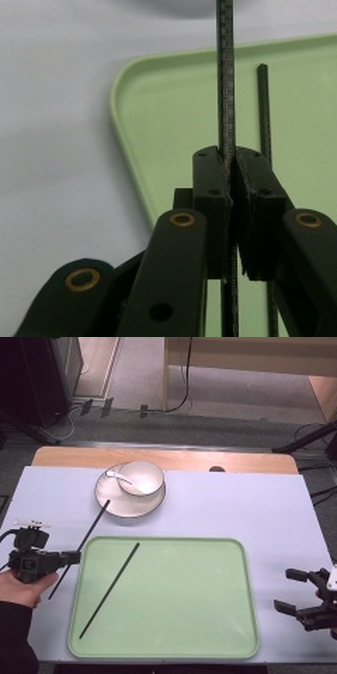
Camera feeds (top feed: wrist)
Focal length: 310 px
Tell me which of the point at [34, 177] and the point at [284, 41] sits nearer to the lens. the point at [34, 177]
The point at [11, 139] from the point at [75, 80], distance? 4.8 cm
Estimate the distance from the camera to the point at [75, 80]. 18.1 cm
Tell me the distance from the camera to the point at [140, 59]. 18.2 cm
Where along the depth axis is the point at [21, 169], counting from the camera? 15.9 cm
